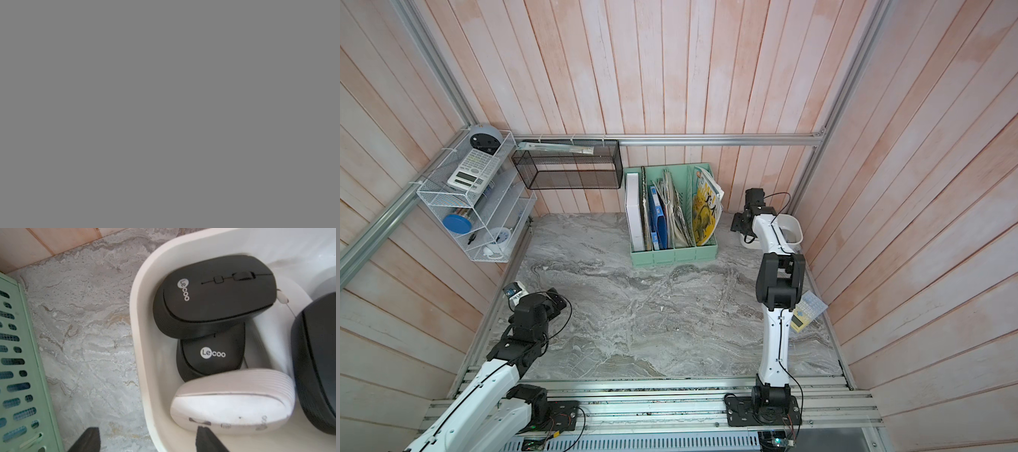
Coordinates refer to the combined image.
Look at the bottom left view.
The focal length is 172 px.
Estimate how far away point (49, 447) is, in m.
0.17
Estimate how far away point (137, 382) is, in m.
0.19
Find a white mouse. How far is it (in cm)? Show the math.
Pixel: (232, 402)
Opposite edges: (170, 405), (295, 399)
Apparent size = √((295 − 170)² + (405 − 399)²) = 125 px
Physical size ≈ 9.0 cm
Distance from the camera = focal length × physical size / apparent size = 172 × 9.0 / 125 = 12.4 cm
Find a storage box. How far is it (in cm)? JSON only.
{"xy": [259, 231], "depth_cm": 12.7}
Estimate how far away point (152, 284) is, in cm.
14.3
